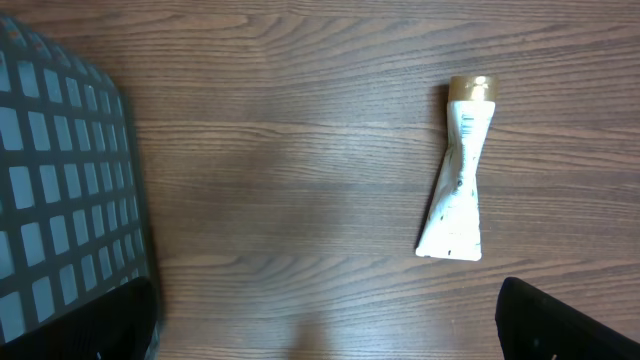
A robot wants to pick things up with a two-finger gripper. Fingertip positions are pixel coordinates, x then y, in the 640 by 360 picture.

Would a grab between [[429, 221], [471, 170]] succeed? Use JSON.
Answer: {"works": false, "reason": "slips"}

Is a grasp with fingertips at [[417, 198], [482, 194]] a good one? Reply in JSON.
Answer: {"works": true}

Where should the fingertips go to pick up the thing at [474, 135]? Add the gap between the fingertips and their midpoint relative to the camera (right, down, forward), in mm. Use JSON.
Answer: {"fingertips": [[433, 174], [481, 170]], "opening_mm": 57, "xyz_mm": [157, -10, 374]}

